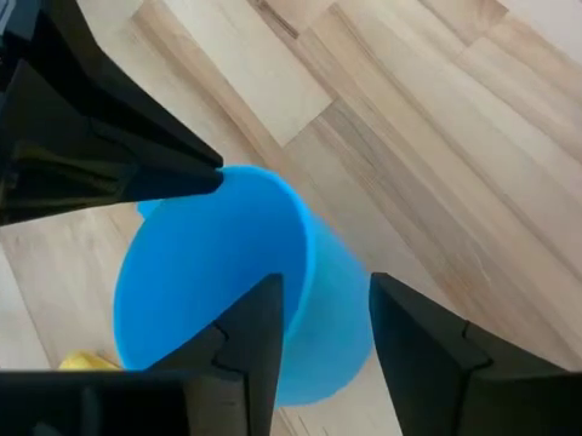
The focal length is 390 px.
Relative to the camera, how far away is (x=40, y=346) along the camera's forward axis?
0.293m

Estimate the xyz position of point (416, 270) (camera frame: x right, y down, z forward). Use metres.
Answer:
(0.065, 0.027, 0.203)

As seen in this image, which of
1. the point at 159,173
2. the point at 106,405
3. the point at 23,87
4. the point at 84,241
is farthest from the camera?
the point at 84,241

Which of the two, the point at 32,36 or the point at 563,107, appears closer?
the point at 32,36

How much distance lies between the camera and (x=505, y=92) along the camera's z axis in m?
0.201

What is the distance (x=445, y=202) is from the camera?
0.203 metres

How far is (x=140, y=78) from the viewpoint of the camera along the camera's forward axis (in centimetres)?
29.9

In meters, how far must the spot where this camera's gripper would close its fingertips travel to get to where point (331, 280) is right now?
0.022

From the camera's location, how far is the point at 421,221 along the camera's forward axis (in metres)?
0.206

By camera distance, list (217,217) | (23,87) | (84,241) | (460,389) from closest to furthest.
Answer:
(460,389)
(23,87)
(217,217)
(84,241)

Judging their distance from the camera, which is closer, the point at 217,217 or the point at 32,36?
the point at 32,36

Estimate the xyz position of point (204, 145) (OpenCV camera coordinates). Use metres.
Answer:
(-0.033, -0.028, 0.152)

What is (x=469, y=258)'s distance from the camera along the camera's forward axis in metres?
0.194

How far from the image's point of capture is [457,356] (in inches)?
2.45

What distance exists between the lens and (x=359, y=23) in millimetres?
239

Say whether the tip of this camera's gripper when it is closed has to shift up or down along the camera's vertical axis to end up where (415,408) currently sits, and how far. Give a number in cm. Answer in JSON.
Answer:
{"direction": "down", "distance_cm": 1.8}

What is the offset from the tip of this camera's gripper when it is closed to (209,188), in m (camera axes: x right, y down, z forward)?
(-0.043, -0.031, 0.044)

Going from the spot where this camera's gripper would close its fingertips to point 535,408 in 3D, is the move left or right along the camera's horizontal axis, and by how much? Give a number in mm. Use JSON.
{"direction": "right", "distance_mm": 17}

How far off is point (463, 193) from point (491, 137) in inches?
1.26

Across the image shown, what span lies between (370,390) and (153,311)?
119 millimetres

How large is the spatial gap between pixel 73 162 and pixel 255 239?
0.081 metres

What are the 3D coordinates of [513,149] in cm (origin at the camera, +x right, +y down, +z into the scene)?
(11.2, -3.4, 19.5)

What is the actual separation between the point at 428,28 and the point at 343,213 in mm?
116

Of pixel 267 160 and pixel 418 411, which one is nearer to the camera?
pixel 418 411

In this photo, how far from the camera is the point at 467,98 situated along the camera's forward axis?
208 millimetres

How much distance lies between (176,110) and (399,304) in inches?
9.54

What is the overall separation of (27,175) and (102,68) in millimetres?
41
